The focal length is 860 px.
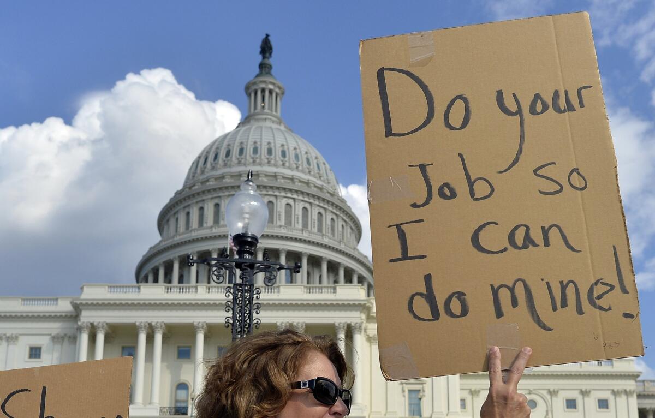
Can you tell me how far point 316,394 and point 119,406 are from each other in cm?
319

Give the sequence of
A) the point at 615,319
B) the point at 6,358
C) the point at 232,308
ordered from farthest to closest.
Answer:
the point at 6,358, the point at 232,308, the point at 615,319

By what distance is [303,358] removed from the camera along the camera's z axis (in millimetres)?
3820

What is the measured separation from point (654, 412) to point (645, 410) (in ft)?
4.65

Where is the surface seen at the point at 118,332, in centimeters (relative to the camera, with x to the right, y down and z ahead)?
(-1335, 791, 5481)

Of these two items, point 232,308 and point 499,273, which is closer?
point 499,273

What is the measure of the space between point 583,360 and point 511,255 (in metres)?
0.64

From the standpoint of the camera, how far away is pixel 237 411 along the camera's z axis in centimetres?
371

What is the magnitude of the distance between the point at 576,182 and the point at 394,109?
1066 millimetres

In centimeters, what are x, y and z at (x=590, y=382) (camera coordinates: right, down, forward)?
(2101, 1382, 6838)

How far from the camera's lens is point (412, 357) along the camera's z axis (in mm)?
4312

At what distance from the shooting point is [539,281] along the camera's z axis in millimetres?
4312

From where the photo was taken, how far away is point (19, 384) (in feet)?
21.5

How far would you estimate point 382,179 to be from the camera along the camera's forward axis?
183 inches

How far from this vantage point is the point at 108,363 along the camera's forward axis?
6.51m

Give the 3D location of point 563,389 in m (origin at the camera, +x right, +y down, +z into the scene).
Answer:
(18.69, 14.33, 67.88)

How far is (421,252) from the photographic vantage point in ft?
14.7

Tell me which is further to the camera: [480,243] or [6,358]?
[6,358]

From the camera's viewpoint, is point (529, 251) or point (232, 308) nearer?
point (529, 251)

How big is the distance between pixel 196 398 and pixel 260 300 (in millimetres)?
50331

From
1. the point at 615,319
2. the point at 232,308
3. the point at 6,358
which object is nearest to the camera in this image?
the point at 615,319

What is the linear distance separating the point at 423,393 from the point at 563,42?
51408 millimetres

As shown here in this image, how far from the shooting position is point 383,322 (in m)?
4.38
